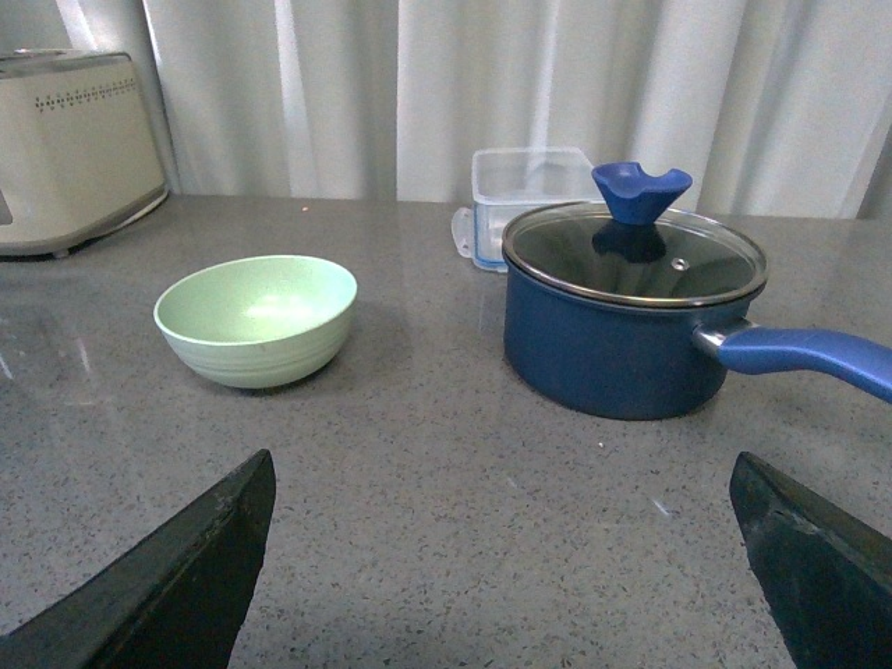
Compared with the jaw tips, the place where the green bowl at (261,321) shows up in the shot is higher.
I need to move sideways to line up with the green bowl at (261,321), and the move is 6.1 inches left.
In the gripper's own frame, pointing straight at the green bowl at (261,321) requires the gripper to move down.
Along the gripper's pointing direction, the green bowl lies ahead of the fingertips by 12.2 inches.
